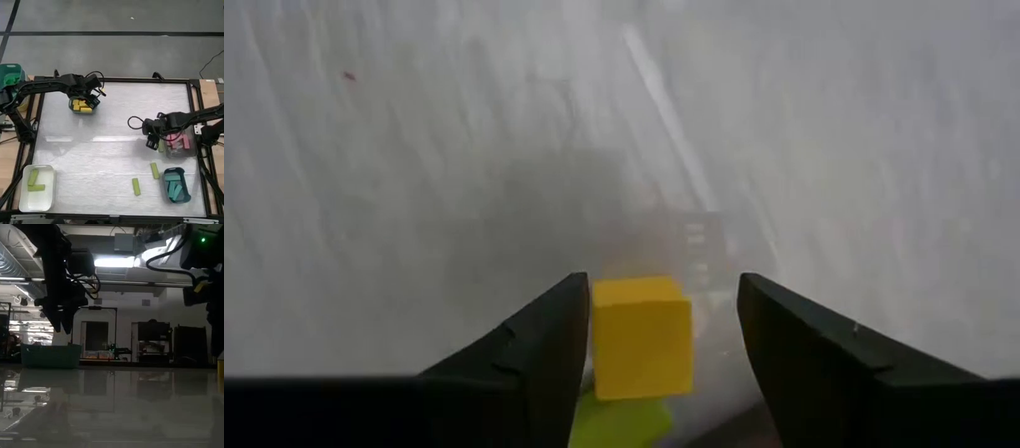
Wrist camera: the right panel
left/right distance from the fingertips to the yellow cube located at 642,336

Left by 0.5 cm

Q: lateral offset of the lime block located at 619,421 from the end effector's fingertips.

Left by 1.2 cm

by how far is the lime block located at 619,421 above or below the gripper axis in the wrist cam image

Down by 5.9 cm

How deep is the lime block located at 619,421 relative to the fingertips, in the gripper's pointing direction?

1.3 cm

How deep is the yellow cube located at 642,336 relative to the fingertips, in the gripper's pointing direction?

0.8 cm

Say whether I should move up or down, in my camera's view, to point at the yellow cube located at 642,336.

Down

